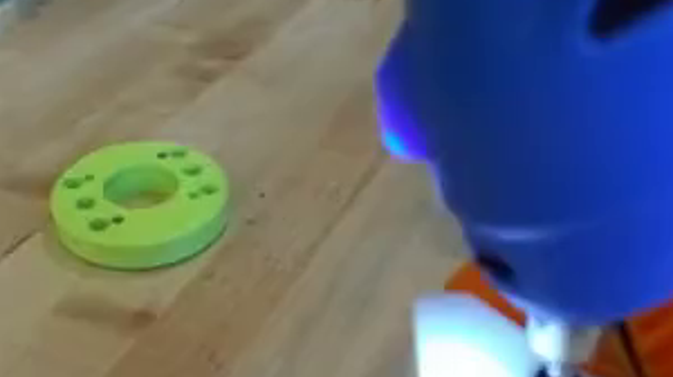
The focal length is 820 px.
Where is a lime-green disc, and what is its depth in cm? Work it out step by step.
Position in the image: (144, 194)
Edges: (52, 205), (227, 205)
Size in pixels = 227 - 52 = 175 px
True size: about 8.7 cm
Distance = focal length * true size / size in pixels = 820 * 8.7 / 175 = 40.8 cm
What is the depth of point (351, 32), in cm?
62.9
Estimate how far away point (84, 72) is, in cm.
55.2
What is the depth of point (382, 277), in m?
0.41
